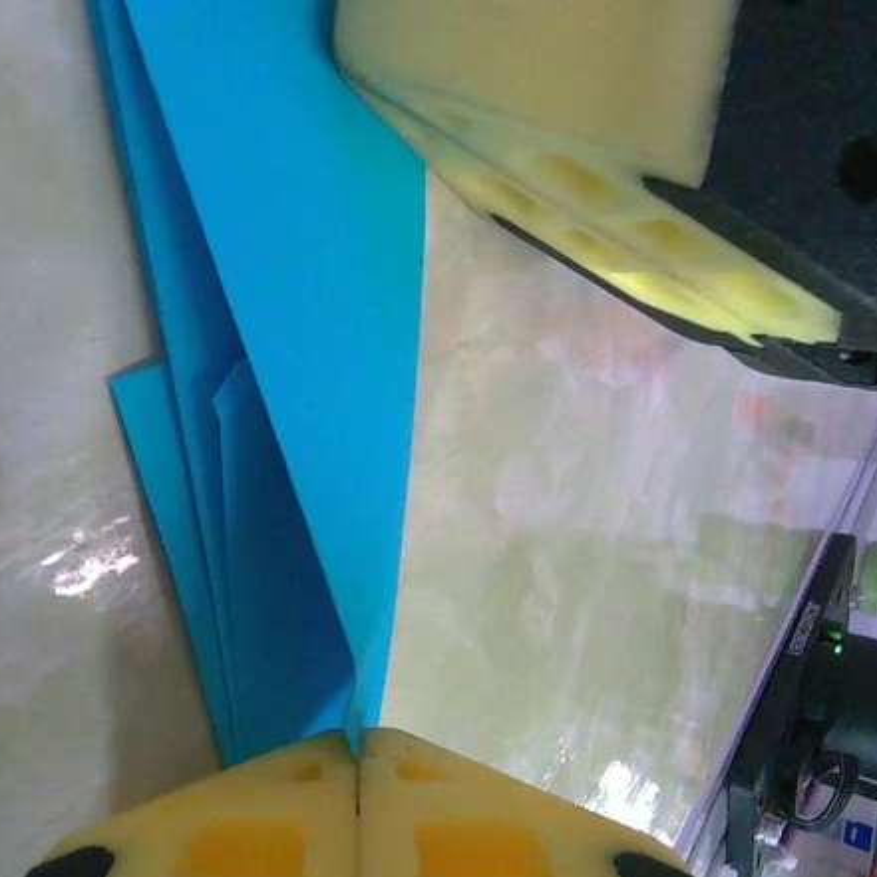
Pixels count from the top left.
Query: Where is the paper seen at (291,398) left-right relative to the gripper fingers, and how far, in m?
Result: 0.007 m left
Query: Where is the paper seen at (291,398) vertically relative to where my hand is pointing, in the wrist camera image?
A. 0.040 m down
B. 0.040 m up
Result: B. 0.040 m up
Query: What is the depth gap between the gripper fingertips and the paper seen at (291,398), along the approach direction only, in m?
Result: 0.005 m
